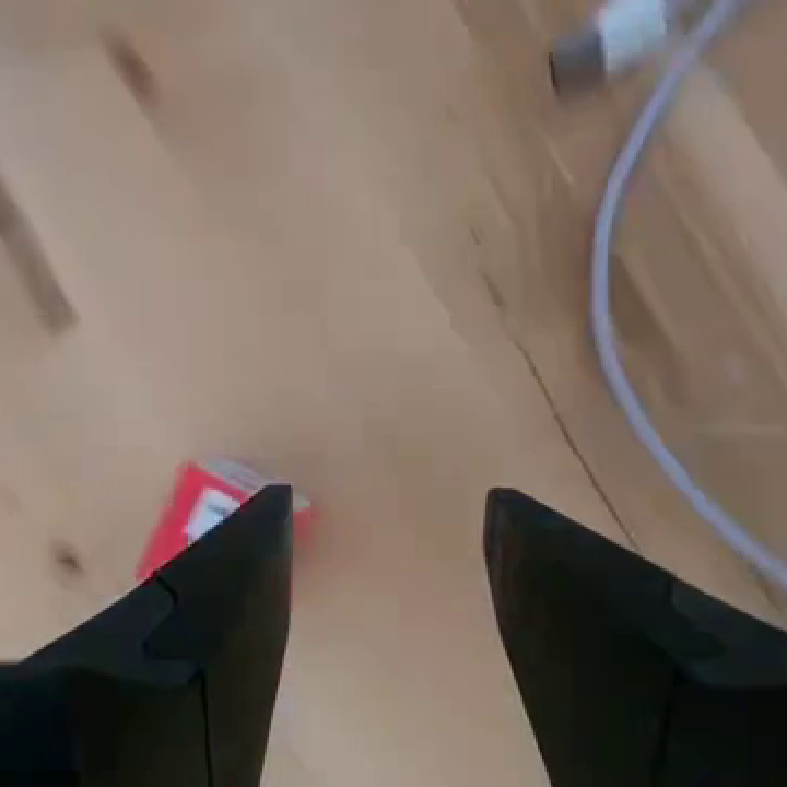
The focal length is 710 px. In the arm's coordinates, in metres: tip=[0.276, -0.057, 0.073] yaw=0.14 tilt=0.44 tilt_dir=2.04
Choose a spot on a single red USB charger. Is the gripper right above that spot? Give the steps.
Single red USB charger: at (202, 508)
Spot straight below the gripper: (420, 492)
Error right in the image ≈ -0.054 m
Error up in the image ≈ -0.003 m
Image right, in the arm's axes = (cos(yaw), sin(yaw)) = (cos(0.14), sin(0.14)) = (0.990, 0.140)
Image up, in the arm's axes = (-sin(yaw), cos(yaw)) = (-0.140, 0.990)
Move = error right × image right + error up × image up = -0.054 × (0.990, 0.140) + (-0.003) × (-0.140, 0.990) = (-0.053, -0.011) m
Goal = tip + move = (0.276, -0.057) + (-0.053, -0.011) = (0.223, -0.068) m
Length of the move = √((-0.053)² + (-0.011)²) = 0.054 m
Lined up (within 0.02 m)? 0.054 ≥ 0.02, so no
